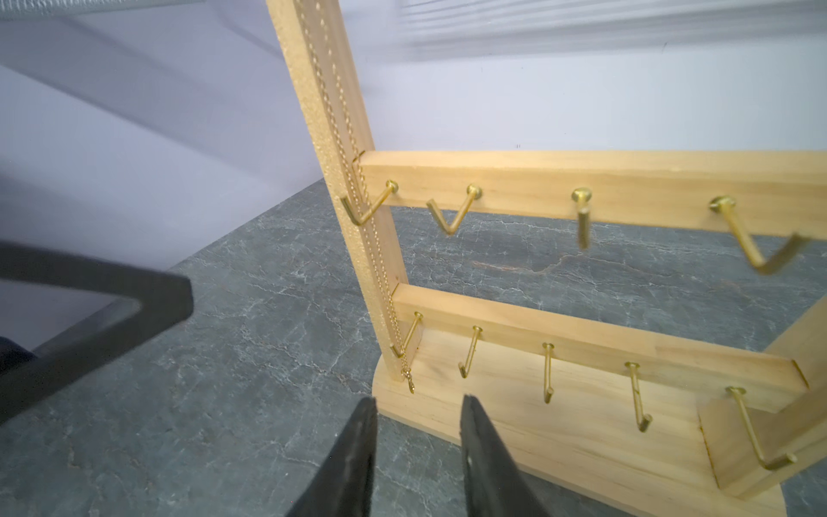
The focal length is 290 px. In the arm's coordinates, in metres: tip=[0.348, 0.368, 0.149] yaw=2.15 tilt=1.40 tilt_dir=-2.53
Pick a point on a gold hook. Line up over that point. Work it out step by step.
Gold hook: at (722, 205)
Going straight down, the gripper lands: below the image
Error right in the image: about 0.103 m
Error up in the image: about 0.034 m
Image right, in the arm's axes = (cos(yaw), sin(yaw)) = (cos(2.15), sin(2.15)) = (-0.547, 0.837)
Image up, in the arm's axes = (-sin(yaw), cos(yaw)) = (-0.837, -0.547)
Move = error right * image right + error up * image up = 0.103 * (-0.547, 0.837) + 0.034 * (-0.837, -0.547) = (-0.085, 0.068) m
Target = tip + move = (0.348, 0.368) + (-0.085, 0.068) = (0.263, 0.436) m
Distance to move = sqrt((-0.085)^2 + 0.068^2) = 0.109 m
Lined up to begin with (within 0.02 m)? 0.109 >= 0.02, so no
